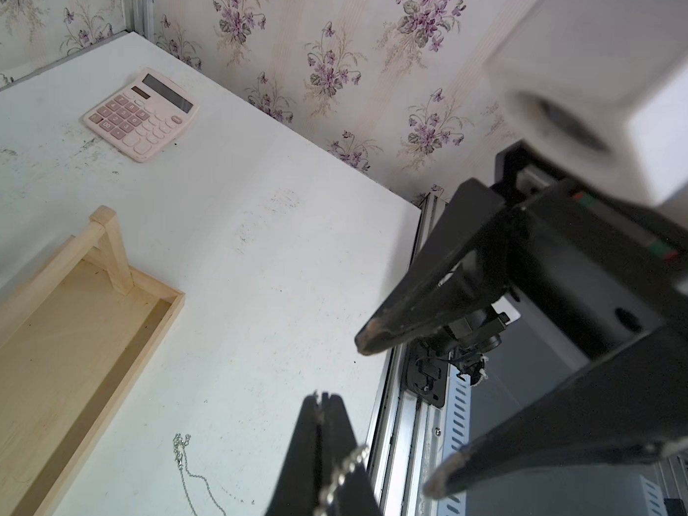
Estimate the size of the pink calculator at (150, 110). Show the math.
Physical size ~ 14.9 cm
Edges: (109, 142), (180, 88)
Apparent size = sqrt((180 - 109)**2 + (142 - 88)**2) = 89 px
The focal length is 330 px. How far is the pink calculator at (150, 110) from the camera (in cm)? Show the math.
Distance from the camera = focal length * physical size / apparent size = 330 * 14.9 / 89 = 55.2 cm
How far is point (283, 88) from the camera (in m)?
0.722
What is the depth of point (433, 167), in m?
0.719
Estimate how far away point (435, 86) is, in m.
0.613
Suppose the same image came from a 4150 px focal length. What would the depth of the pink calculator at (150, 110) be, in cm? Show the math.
Distance from the camera = focal length * physical size / apparent size = 4150 * 14.9 / 89 = 694.8 cm
